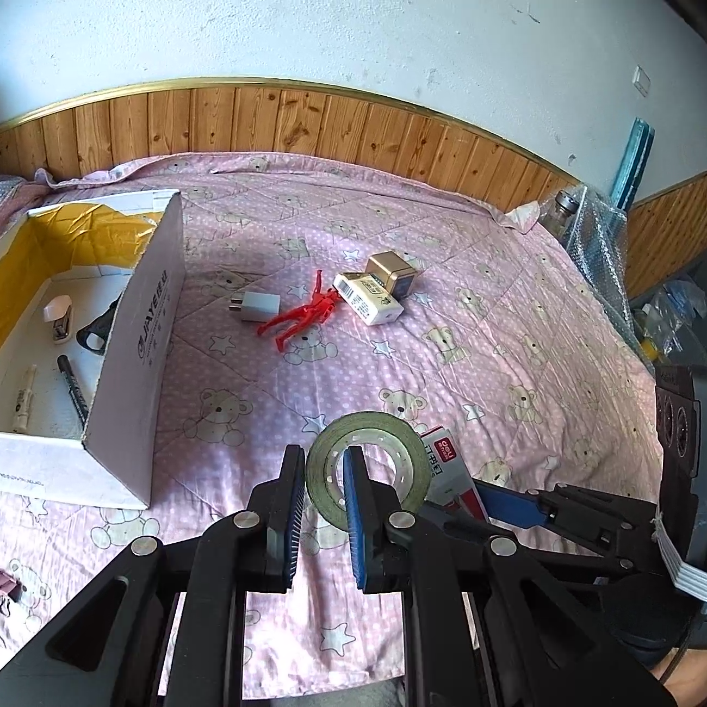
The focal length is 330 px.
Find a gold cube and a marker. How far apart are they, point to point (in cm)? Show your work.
Gold cube: pixel (391, 272), depth ~ 40.1 cm
Marker: pixel (73, 386), depth ~ 26.0 cm
Gap across the image ~ 35.7 cm
Depth gap = 40.1 - 26.0 = 14.1 cm
Total distance = sqrt(gap across the image**2 + depth gap**2) = sqrt(35.7**2 + 14.1**2) = 38.4 cm
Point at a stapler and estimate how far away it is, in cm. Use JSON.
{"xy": [59, 318], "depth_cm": 28.6}
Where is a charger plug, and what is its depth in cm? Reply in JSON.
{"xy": [258, 308], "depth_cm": 35.9}
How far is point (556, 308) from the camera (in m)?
0.538
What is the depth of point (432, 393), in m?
0.349
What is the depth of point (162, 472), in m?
0.248
